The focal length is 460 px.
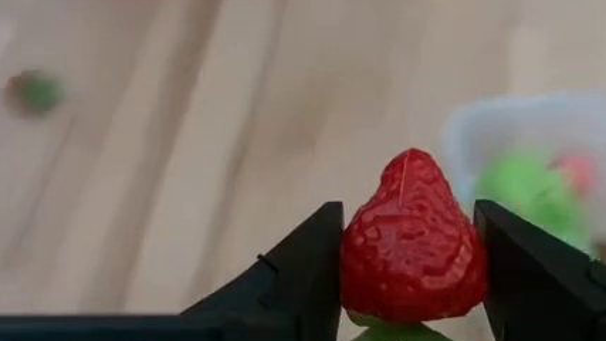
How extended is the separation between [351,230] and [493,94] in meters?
0.280

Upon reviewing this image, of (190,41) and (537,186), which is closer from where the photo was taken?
(537,186)

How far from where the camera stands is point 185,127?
0.323 meters

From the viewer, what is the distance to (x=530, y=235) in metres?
0.081

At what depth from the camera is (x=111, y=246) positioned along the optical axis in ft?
0.976

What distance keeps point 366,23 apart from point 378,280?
0.984 ft

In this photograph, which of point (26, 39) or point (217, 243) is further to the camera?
point (26, 39)

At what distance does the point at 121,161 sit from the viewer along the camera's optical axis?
316 millimetres

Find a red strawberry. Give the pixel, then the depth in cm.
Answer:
(408, 239), 8.4 cm

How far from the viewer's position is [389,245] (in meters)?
0.085

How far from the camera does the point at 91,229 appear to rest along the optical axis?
301 mm

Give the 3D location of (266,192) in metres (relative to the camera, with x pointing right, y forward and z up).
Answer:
(-0.023, 0.306, -0.014)

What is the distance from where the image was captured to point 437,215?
0.087 meters

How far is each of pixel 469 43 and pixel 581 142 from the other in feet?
0.369

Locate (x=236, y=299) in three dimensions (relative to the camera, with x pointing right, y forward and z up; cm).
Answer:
(-0.9, 6.5, -1.7)

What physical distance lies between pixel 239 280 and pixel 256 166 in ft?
0.796

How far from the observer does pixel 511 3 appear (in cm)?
35.4

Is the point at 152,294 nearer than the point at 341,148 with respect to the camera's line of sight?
Yes
